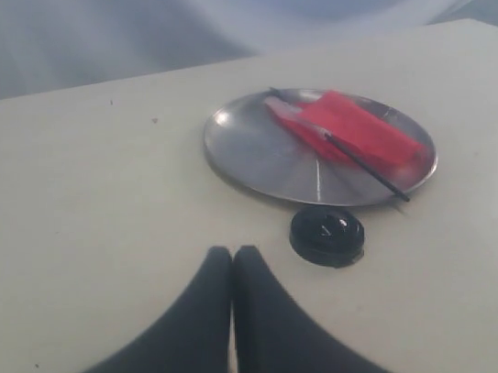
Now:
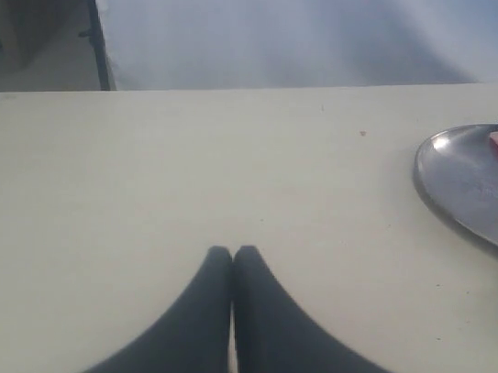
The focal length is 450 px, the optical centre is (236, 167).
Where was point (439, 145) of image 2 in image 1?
[221, 119]
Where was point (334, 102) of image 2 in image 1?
[124, 95]
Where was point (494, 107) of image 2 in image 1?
[266, 76]
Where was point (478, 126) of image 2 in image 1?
[251, 96]
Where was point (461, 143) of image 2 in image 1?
[240, 114]
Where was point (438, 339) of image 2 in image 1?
hidden
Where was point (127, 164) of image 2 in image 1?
out of view
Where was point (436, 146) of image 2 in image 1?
[219, 121]
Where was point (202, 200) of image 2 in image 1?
out of view
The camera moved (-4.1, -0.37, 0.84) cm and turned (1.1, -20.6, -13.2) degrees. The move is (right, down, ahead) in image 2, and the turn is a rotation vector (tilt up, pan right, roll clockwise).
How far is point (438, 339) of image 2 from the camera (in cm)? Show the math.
Same point in image 1: hidden, so can't triangulate
Estimated depth ~ 32.0 cm
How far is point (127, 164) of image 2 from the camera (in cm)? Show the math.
Same point in image 1: out of view, so can't triangulate
Estimated depth ~ 50.9 cm
